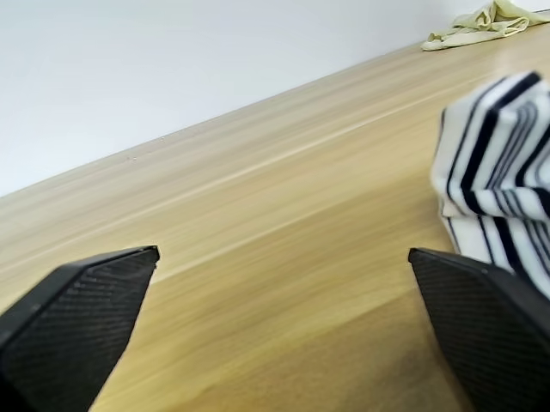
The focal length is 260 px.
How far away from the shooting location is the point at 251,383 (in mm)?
96

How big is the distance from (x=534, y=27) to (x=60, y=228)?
2.628ft

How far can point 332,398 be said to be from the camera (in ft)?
0.281

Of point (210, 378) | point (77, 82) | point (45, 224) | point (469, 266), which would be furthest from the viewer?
point (77, 82)

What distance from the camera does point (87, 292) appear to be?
0.060 meters

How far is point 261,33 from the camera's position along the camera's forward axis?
554 mm

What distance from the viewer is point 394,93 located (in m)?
0.350

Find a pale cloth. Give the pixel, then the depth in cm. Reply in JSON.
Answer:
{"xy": [486, 21], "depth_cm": 47.2}

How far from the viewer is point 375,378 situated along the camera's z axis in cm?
8.7

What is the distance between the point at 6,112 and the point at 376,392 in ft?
2.387

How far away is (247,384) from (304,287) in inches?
1.85

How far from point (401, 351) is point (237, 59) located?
634mm

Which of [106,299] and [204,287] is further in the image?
[204,287]

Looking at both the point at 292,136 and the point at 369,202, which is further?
the point at 292,136

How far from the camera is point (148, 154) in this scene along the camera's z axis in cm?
46.4

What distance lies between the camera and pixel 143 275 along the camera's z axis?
0.087m

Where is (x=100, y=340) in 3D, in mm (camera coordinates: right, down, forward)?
(-44, 29, 65)

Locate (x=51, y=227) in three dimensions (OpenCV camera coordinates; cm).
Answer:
(-26.4, 0.2, 30.2)
